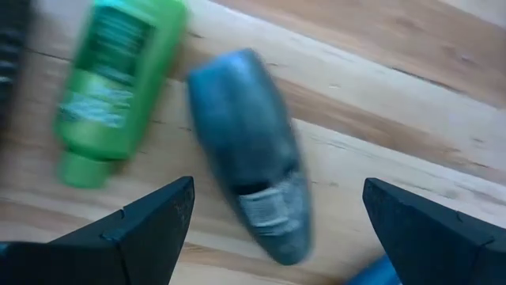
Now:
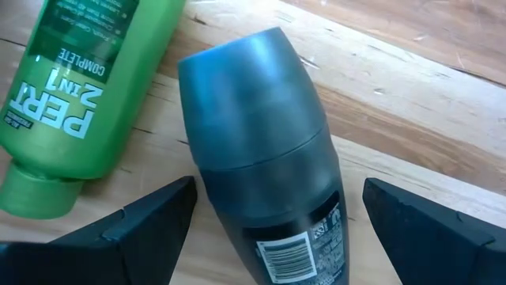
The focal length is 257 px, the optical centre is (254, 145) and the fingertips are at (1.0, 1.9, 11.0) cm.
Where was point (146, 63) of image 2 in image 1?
[159, 71]
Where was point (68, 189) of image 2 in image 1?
[104, 166]
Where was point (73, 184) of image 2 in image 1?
[107, 163]
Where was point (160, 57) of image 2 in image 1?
[167, 66]
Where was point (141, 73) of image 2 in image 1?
[156, 79]
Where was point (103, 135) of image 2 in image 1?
[131, 126]
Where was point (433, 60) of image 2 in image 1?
[374, 61]
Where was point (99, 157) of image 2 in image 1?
[129, 142]
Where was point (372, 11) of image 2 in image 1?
[327, 25]
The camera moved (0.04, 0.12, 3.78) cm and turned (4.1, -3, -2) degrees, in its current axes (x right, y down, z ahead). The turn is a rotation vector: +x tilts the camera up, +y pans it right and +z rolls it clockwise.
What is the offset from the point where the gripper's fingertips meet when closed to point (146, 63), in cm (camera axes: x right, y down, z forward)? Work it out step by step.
In image 1: (159, 71)
Lens distortion: small
Without the rotation = (159, 71) rotated by (-4.1, 3, 2) degrees = (178, 89)
Shift in x = 178 - 146 = 32 px
Pixels from centre = 178 - 254 = -76 px
Depth = (focal length * move right - pixels from centre * move ahead) / shift = (257 * 0.04 - (-76) * 3.78) / 32 = (10.28 - (-287.28)) / 32 = 297.56 / 32 = 9.3 cm
Right of the camera = (x - centre x) * depth / focal length = (146 - 254) * 9.3 / 257 = -3.9 cm
Down from the camera = (y - centre y) * depth / focal length = (63 - 145) * 9.3 / 257 = -3.0 cm
Offset = (right, down, depth) - fingertips = (-3.9, -3.0, 9.3) - (1.0, 1.9, 11.0) = (-4.9, -4.9, -1.7) cm
Between the fingers? no
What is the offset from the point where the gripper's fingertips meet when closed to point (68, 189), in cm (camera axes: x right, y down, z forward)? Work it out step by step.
In image 1: (104, 166)
Lens distortion: small
Without the rotation = (104, 166) rotated by (-4.1, 3, 2) degrees = (120, 179)
Shift in x = 120 - 68 = 52 px
Pixels from centre = 120 - 254 = -134 px
Depth = (focal length * move right - pixels from centre * move ahead) / shift = (257 * 0.04 - (-134) * 3.78) / 52 = (10.28 - (-506.52)) / 52 = 516.8 / 52 = 9.9 cm
Right of the camera = (x - centre x) * depth / focal length = (68 - 254) * 9.9 / 257 = -7.2 cm
Down from the camera = (y - centre y) * depth / focal length = (189 - 145) * 9.9 / 257 = 1.7 cm
Offset = (right, down, depth) - fingertips = (-7.2, 1.7, 9.9) - (1.0, 1.9, 11.0) = (-8.2, -0.2, -1.1) cm
Between the fingers? no
